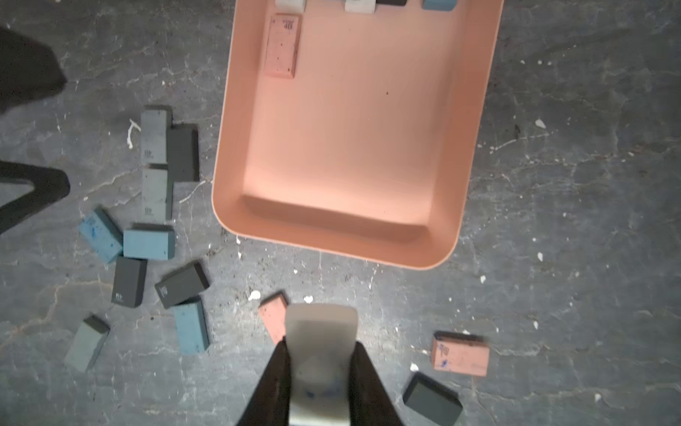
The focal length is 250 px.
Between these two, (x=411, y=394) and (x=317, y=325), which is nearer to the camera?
(x=317, y=325)

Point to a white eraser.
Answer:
(321, 321)

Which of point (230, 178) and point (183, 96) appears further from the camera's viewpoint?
point (183, 96)

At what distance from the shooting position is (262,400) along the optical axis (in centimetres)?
6.5

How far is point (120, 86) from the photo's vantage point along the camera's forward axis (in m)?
0.222

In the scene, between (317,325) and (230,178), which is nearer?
(317,325)

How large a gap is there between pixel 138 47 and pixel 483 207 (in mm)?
345

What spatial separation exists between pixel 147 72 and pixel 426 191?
0.278 m

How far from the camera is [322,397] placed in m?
0.086

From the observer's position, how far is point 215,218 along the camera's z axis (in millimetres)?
229

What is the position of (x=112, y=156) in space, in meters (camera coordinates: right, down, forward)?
(-0.221, -0.051, 0.226)

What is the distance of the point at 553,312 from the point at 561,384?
63 millimetres

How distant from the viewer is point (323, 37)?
0.217 metres

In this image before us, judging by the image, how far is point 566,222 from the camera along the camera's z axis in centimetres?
23.0

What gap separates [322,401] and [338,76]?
0.714 ft

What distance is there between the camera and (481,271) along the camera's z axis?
0.763ft

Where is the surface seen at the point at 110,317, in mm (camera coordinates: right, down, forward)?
(-231, 98, 235)

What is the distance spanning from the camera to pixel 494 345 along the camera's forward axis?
0.237 metres

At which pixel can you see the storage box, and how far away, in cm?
(357, 142), 22.3 cm
